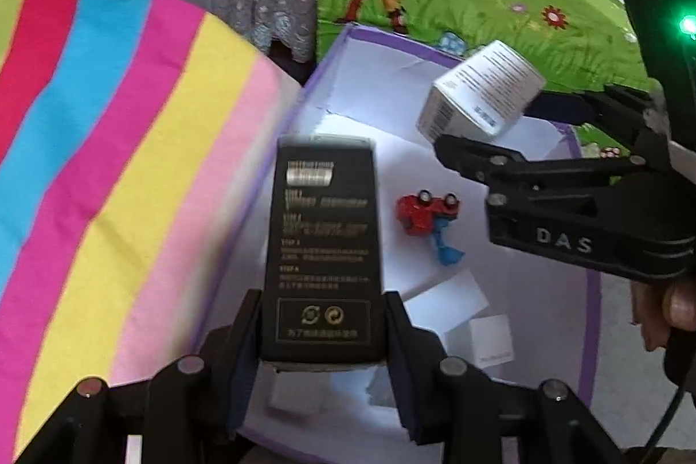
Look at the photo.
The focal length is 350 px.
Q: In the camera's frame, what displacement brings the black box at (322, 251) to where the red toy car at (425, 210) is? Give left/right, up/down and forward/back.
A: 8.5 cm to the right, 1.9 cm up, 16.4 cm forward
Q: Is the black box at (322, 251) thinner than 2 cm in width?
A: no
